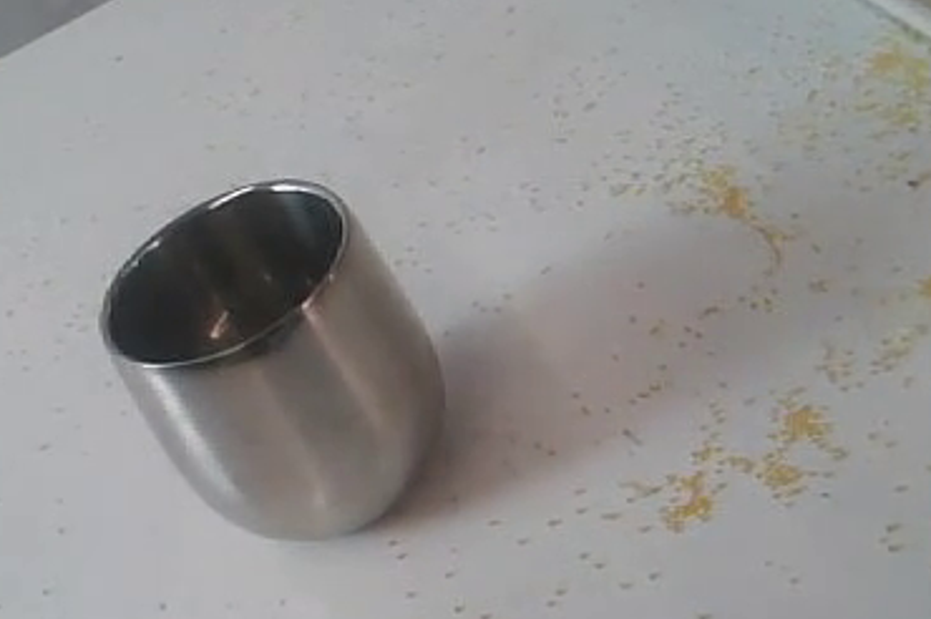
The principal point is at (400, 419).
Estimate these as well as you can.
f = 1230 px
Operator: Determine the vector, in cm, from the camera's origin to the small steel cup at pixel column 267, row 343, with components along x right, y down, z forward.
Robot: (-3.0, -1.7, 27.7)
